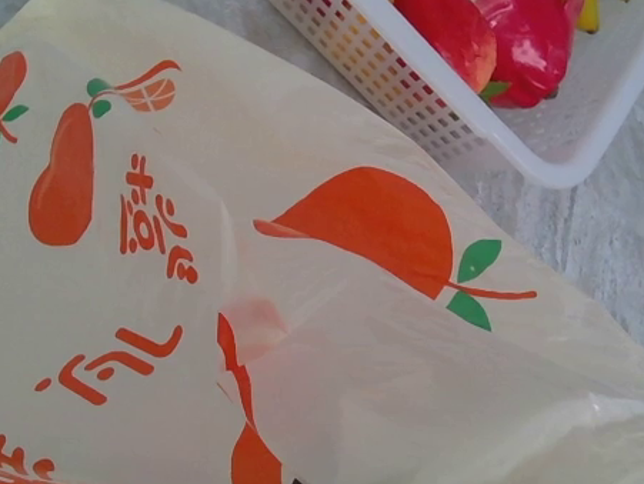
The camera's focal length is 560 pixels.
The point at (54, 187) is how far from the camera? 24.8cm.
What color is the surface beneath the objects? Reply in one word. Gray
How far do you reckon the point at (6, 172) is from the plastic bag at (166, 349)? 11.6cm.
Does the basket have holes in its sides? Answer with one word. Yes
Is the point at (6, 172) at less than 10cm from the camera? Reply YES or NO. NO.
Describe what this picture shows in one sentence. A pale plastic bag printed with orange fruit designs and writing lies on a gray surface next to a white basket holding red and pink produce.
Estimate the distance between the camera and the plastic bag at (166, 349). 22.5cm.
